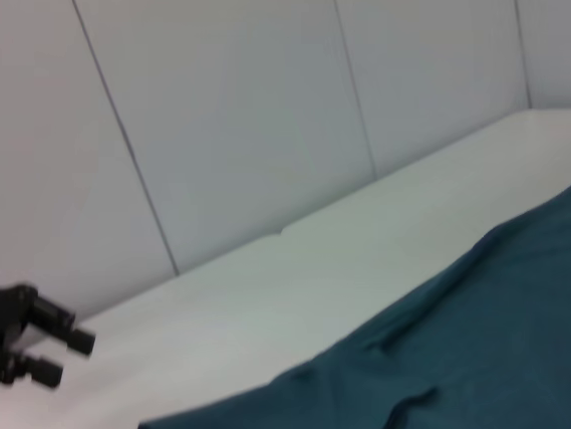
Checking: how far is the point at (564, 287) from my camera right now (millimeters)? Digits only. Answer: 549
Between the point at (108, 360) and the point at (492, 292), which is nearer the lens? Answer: point at (492, 292)
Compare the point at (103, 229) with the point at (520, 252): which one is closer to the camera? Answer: point at (520, 252)
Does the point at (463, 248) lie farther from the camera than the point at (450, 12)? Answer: No
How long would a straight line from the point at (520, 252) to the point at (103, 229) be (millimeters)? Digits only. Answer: 529
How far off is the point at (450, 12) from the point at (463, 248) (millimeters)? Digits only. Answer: 558
